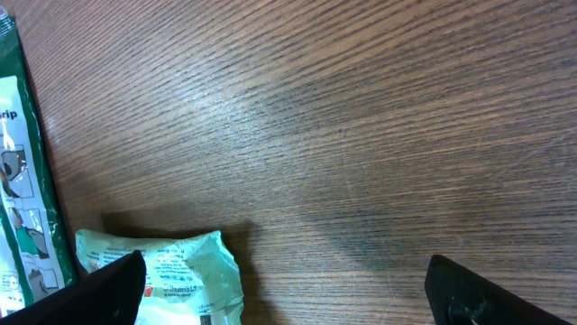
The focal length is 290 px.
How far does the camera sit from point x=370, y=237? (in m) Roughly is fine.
0.12 metres
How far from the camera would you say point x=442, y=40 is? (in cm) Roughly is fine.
10 centimetres
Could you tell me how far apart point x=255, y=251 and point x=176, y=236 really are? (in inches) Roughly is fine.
2 inches
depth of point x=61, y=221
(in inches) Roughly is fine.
9 inches
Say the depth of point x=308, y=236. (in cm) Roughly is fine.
13 centimetres
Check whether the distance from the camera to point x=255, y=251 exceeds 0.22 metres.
Nope
